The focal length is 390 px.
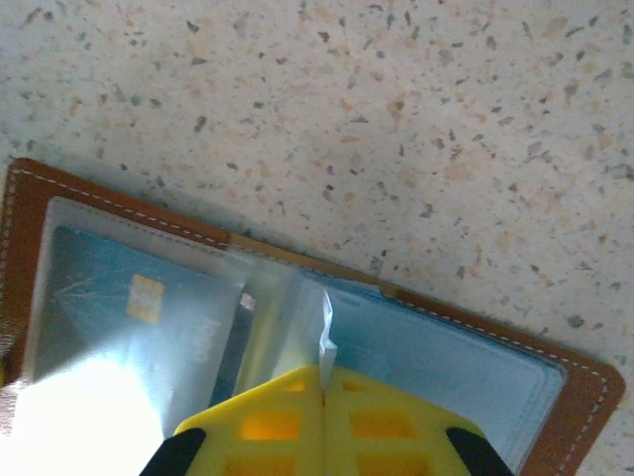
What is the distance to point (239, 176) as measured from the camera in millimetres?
96

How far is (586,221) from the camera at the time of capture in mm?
90

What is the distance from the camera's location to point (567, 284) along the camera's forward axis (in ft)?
0.306

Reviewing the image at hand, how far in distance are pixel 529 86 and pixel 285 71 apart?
5.5cm

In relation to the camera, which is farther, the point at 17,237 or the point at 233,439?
the point at 17,237

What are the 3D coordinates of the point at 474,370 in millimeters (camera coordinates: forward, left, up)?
(96, -39, -32)

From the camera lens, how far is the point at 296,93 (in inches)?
3.58

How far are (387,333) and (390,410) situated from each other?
0.95 inches

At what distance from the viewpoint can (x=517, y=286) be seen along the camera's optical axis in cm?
9.4

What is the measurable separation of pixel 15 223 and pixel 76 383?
0.044 meters

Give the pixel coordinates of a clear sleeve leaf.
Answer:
(287, 318)

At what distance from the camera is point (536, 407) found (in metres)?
0.098

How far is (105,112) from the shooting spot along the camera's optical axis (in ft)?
0.315

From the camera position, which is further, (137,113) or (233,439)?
(137,113)

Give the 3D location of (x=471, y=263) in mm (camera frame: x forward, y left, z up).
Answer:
(95, -37, -5)

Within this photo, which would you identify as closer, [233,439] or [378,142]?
[233,439]

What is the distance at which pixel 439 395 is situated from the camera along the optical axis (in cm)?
9.5

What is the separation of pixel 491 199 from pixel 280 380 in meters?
0.063
